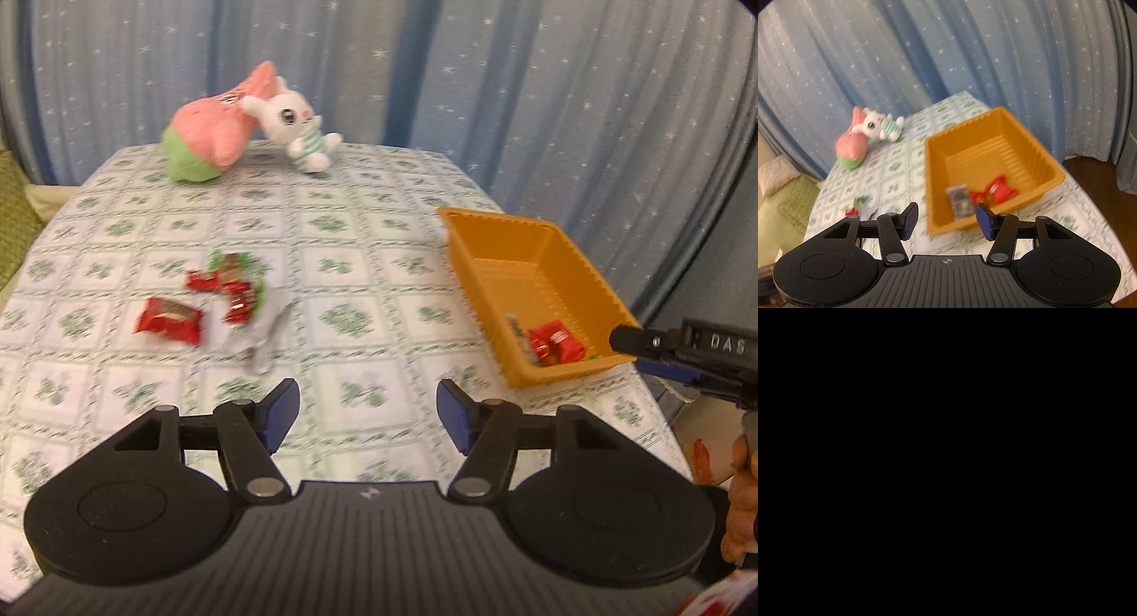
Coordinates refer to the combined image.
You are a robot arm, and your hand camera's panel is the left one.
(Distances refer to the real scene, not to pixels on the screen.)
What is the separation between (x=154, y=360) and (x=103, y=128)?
3.185 feet

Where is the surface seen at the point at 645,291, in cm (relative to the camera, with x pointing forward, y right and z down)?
(100.6, 100.3, -3.2)

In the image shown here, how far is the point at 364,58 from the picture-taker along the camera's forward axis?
0.637 m

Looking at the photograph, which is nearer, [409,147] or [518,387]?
[518,387]

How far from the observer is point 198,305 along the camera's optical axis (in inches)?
13.12

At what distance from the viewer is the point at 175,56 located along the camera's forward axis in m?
0.640

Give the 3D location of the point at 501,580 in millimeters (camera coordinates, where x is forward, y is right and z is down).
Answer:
(37, 19, 41)

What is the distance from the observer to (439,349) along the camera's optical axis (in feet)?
1.142

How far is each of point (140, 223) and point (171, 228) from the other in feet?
0.193

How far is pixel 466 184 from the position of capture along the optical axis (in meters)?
0.669

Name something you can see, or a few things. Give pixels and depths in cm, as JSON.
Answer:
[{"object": "blue curtain", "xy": [425, 72], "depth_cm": 71.6}]

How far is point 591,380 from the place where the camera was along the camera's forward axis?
0.345 m

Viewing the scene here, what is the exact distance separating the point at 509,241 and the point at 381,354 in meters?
0.274

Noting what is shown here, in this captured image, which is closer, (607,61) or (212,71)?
(607,61)

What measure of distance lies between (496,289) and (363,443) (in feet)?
0.903

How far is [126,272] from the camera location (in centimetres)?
34.4

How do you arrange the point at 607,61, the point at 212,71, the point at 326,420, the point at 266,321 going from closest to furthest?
the point at 326,420
the point at 266,321
the point at 607,61
the point at 212,71

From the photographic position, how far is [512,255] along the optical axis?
1.605 ft
